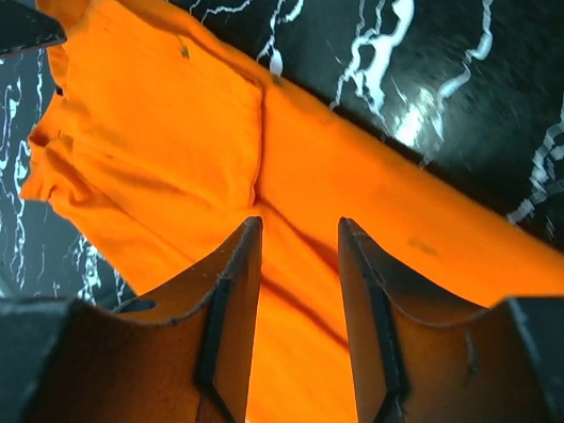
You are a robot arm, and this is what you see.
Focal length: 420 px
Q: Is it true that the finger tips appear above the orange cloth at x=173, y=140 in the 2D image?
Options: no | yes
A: no
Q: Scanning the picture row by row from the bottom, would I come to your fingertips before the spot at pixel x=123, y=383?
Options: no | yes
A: no
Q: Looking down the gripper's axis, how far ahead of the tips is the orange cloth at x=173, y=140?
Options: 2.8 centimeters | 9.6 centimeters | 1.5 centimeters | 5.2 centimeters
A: 9.6 centimeters
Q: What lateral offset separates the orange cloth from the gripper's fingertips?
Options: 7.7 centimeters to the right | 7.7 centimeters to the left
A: 7.7 centimeters to the left
